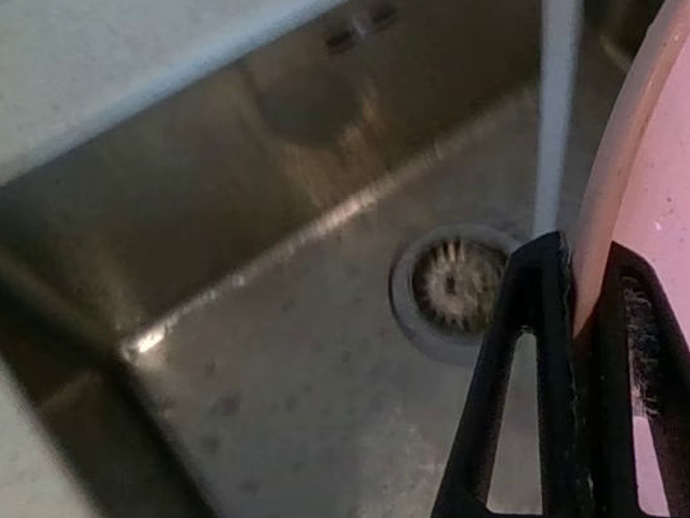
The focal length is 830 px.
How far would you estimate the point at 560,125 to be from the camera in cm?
67.6

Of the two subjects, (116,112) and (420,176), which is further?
(420,176)

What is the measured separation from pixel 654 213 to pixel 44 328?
0.446 meters

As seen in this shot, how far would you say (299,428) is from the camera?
59.8cm

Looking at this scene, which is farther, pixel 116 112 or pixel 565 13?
pixel 565 13

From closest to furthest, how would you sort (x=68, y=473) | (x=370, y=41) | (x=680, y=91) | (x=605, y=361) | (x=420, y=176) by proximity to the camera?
(x=605, y=361) < (x=680, y=91) < (x=68, y=473) < (x=370, y=41) < (x=420, y=176)

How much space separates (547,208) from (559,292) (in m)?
0.556

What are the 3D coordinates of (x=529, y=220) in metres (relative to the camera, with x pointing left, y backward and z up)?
(-0.149, -0.653, 0.031)

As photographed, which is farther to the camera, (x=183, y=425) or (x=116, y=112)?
(x=183, y=425)

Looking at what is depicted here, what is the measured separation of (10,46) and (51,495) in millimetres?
244

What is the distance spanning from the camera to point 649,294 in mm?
107

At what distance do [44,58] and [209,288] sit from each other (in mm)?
214

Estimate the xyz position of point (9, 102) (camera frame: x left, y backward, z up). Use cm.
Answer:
(16.8, -46.4, 7.9)

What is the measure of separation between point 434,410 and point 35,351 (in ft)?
0.868

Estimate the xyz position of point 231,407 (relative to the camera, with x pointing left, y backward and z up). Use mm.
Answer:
(78, -610, -107)

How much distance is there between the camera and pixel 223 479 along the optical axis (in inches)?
23.07

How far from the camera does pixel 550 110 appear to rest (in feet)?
2.233

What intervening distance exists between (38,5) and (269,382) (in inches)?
11.07

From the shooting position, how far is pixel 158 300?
2.010 ft

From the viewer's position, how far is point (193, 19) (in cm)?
48.2

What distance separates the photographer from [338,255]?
2.143 ft

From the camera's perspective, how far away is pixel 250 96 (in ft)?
1.663

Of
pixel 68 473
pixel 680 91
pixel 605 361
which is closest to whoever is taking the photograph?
pixel 605 361
